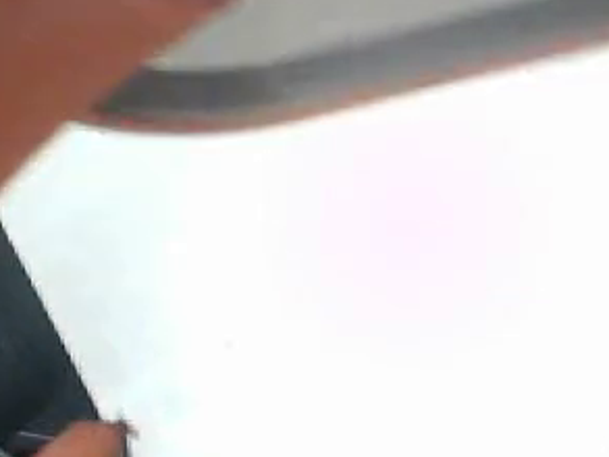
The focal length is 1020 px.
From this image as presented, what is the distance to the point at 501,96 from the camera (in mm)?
508

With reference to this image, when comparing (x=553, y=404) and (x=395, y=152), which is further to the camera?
(x=395, y=152)

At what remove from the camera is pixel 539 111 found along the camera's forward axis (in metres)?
0.496

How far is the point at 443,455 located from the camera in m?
0.414

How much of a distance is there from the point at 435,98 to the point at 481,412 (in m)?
0.175

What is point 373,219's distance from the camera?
489 millimetres

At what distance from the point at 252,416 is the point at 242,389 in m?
0.015

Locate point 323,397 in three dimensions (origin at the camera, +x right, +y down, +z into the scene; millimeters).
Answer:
(8, 73, 444)

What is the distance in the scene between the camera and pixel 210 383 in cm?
46.5

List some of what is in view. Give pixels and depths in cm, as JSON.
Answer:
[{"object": "counter", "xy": [553, 293], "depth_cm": 43.8}]

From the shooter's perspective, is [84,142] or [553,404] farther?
[84,142]

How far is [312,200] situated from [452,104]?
0.284 ft

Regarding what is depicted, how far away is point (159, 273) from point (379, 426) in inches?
5.65

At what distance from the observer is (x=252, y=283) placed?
1.605 ft

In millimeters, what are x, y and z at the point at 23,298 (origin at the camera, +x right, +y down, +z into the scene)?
(-138, 34, 523)

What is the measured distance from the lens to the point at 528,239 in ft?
1.500

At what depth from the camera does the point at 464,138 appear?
50.1 cm
